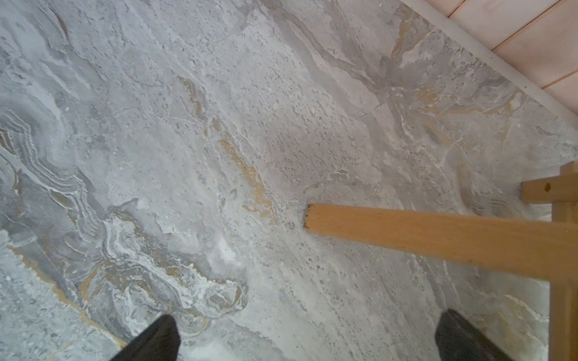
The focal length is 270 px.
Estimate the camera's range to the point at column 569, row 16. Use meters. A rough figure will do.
I'd estimate 0.22m.

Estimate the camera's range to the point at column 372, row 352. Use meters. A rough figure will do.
I'd estimate 0.20m.

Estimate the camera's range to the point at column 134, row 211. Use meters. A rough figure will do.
I'd estimate 0.19m.

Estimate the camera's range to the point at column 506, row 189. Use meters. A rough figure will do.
I'd estimate 0.24m.

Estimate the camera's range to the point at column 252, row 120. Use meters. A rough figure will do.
I'd estimate 0.21m.

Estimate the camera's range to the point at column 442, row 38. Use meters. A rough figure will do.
I'd estimate 0.25m.

